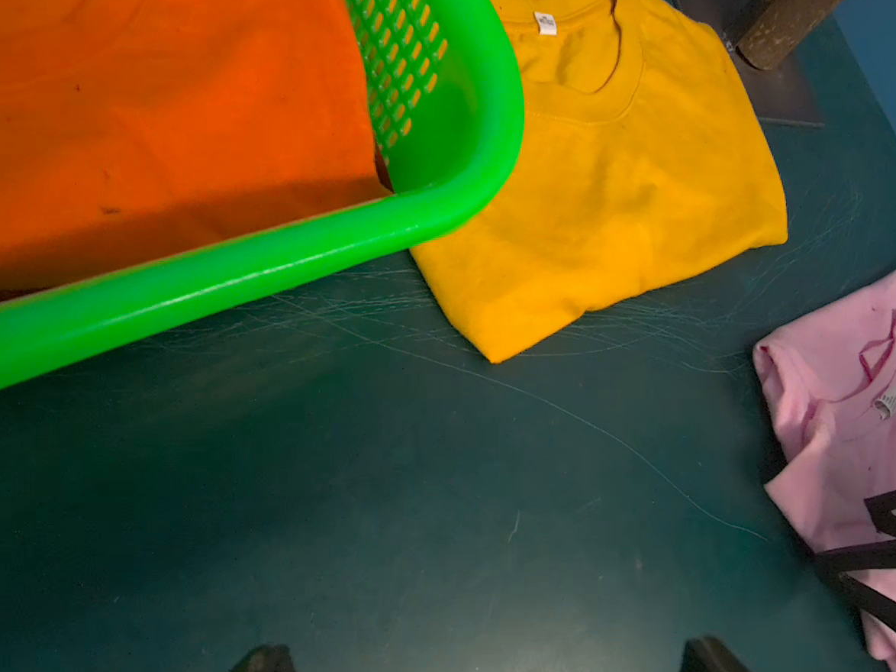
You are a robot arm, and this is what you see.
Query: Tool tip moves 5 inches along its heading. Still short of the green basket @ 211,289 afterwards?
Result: no
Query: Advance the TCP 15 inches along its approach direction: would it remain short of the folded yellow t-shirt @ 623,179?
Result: no
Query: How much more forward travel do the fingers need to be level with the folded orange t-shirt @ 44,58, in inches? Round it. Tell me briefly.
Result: 6 inches from the fingertips.
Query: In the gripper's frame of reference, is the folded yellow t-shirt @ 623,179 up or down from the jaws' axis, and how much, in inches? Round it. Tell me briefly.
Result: It's 1 inch up.
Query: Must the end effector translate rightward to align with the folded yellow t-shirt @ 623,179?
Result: yes
